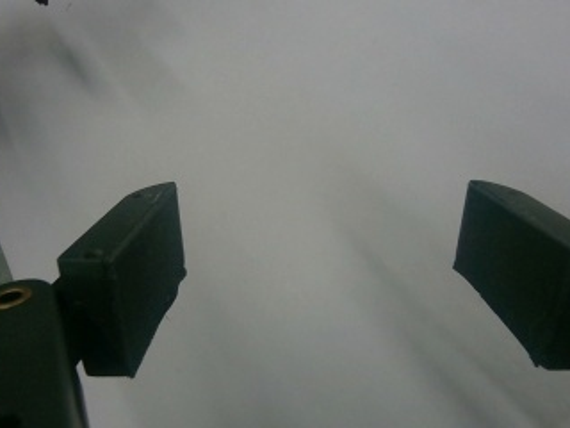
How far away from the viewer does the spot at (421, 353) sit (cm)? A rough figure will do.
Roughly 15 centimeters.

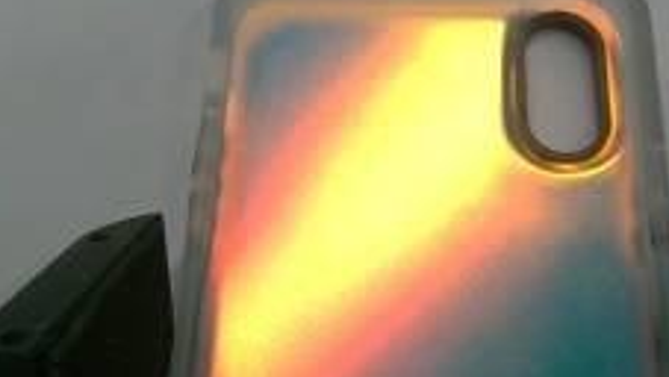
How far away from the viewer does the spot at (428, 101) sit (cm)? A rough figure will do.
Roughly 10 centimeters.

